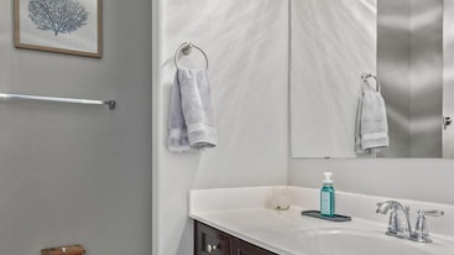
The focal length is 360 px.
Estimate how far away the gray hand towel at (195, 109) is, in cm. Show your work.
Endpoints: (187, 67), (187, 151)
Physical size ≈ 36.1 cm
Size in the image = 151 − 67 = 84 px
Depth = focal length × physical size / size in the image = 360 × 36.1 / 84 = 154.7 cm
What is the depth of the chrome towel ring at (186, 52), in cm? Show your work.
Endpoints: (173, 58), (208, 58)
Physical size ≈ 15.6 cm
Size in the image = 208 − 173 = 35 px
Depth = focal length × physical size / size in the image = 360 × 15.6 / 35 = 160.5 cm
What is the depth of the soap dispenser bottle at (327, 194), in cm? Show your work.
Endpoints: (327, 171), (327, 216)
Physical size ≈ 18.5 cm
Size in the image = 216 − 171 = 45 px
Depth = focal length × physical size / size in the image = 360 × 18.5 / 45 = 148.0 cm
